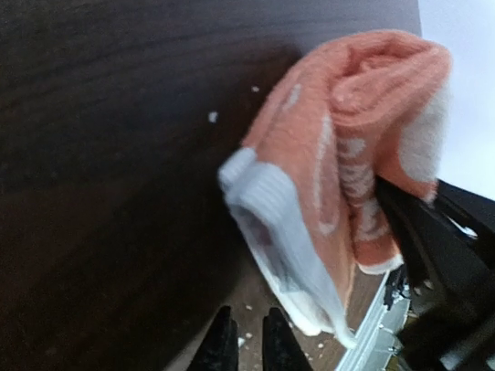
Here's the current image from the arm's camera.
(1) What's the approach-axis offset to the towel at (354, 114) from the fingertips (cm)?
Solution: 3.3 cm
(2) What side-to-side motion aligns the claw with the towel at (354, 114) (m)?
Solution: right 0.034 m
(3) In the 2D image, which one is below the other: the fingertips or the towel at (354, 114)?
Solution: the fingertips
